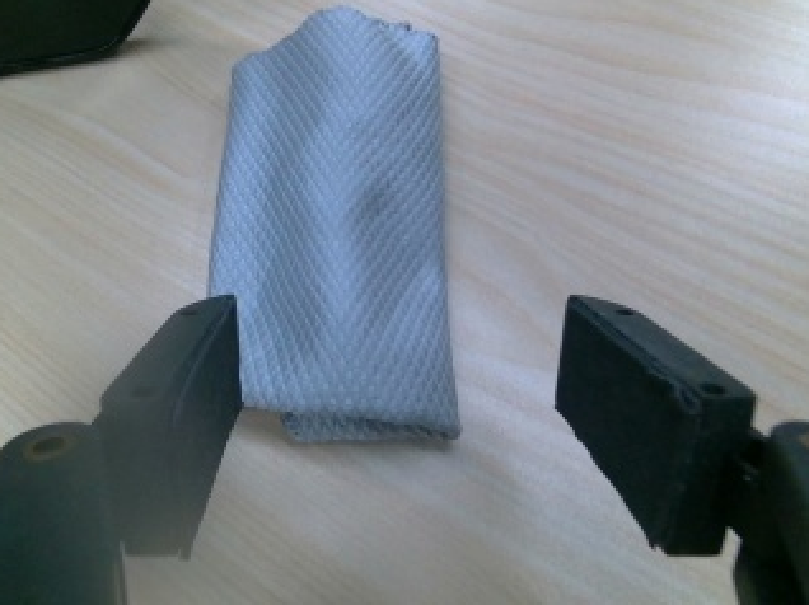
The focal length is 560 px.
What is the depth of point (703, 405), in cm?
6.8
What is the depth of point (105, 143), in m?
0.189
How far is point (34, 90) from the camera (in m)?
0.202
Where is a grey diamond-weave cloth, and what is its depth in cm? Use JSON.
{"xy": [329, 217], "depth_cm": 15.0}
